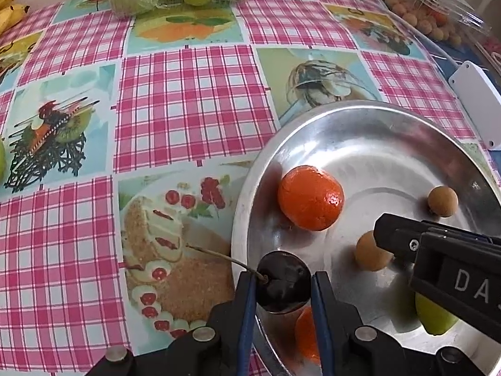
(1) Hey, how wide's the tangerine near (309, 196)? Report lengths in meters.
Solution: 0.039
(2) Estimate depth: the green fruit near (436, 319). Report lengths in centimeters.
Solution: 15.3
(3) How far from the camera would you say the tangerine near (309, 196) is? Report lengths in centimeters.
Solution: 16.1
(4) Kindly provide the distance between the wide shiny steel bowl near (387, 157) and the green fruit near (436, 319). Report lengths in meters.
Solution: 0.134
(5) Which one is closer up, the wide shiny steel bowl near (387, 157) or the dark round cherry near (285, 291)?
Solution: dark round cherry
